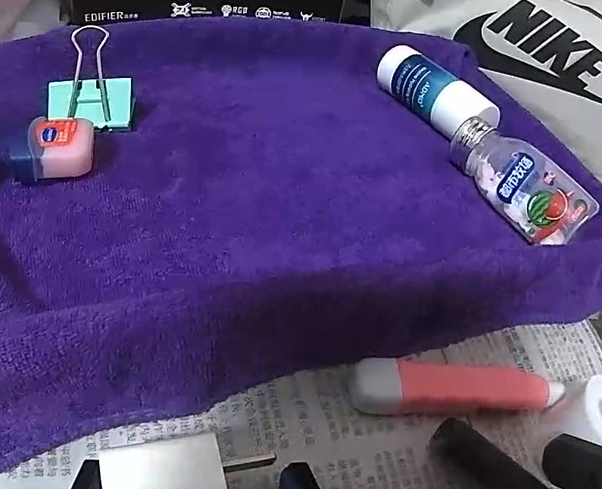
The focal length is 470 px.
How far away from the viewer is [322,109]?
0.259 meters

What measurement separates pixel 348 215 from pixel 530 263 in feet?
0.251

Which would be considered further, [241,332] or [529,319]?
[529,319]

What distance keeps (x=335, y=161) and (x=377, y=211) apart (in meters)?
0.036

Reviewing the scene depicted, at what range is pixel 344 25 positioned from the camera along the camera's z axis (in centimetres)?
29.0

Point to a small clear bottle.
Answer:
(525, 187)

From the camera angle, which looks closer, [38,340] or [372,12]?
[38,340]

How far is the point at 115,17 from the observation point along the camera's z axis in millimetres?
306

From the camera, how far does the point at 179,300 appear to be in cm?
10.8

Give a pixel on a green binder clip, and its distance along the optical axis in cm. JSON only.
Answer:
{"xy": [93, 100], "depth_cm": 20.2}

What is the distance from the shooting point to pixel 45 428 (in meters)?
0.102

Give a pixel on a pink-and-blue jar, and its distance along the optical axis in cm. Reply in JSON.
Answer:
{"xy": [59, 147], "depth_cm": 16.6}

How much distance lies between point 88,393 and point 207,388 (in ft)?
0.107

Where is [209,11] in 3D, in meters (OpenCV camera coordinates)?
(-0.059, -0.185, 0.327)

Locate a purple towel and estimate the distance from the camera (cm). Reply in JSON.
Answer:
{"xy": [203, 255], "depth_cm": 16.2}

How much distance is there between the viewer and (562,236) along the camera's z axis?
0.202m

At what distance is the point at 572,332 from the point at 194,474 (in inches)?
7.22

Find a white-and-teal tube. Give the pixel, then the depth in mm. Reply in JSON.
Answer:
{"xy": [434, 92], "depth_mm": 259}

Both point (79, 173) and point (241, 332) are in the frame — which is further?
point (79, 173)

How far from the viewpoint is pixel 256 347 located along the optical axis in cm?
12.1

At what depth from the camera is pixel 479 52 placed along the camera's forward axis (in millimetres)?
326

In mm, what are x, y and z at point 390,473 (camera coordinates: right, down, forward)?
(30, 66, 126)

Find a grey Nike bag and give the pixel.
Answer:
(559, 58)
